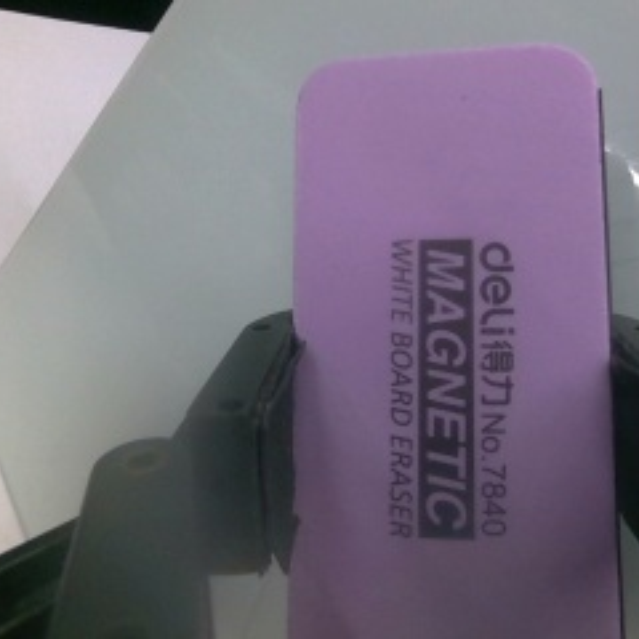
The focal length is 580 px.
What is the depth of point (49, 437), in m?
0.193
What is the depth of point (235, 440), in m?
0.071
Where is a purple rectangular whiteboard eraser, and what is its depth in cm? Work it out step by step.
Position in the image: (453, 422)
Edges: (307, 342), (608, 342)
Size in pixels = 608 - 307 = 301 px
Physical size ≈ 4.5 cm
Distance = focal length × physical size / size in pixels = 580 × 4.5 / 301 = 8.7 cm
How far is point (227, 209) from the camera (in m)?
0.162
